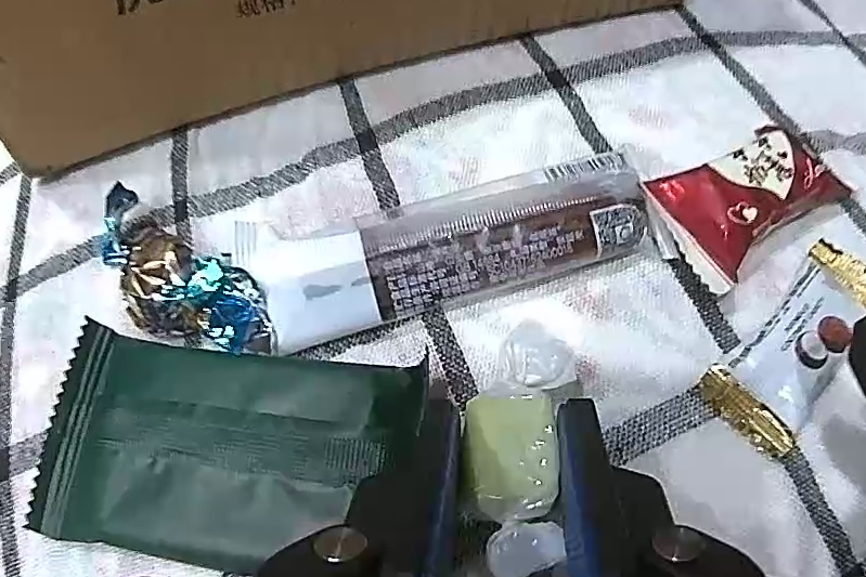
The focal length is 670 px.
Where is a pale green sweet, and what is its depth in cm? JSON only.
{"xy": [512, 435], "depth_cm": 12.7}
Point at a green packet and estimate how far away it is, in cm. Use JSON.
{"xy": [217, 460], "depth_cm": 12.2}
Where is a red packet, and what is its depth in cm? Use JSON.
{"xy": [740, 196], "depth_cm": 15.4}
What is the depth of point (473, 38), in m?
0.20
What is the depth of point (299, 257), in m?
0.14
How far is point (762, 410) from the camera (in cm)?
13.7
